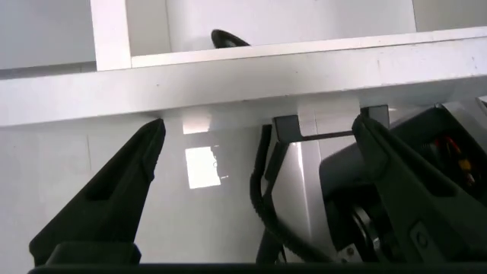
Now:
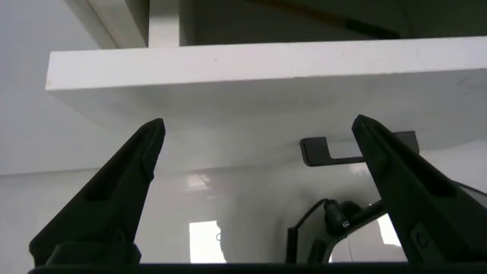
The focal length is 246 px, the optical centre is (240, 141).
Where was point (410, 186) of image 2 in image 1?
on the gripper
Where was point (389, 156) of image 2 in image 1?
on the gripper
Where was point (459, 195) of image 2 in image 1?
on the gripper
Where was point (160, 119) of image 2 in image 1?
on the gripper
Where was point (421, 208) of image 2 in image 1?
on the gripper
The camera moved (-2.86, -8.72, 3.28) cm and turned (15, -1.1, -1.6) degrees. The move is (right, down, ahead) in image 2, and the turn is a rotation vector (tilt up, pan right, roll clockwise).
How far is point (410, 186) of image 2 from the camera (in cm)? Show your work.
Match in image 1: it moves with the camera, so can't triangulate
Depth by eye ≈ 8.4 cm
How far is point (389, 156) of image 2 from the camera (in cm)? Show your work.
Match in image 1: it moves with the camera, so can't triangulate
Depth by eye ≈ 9.7 cm
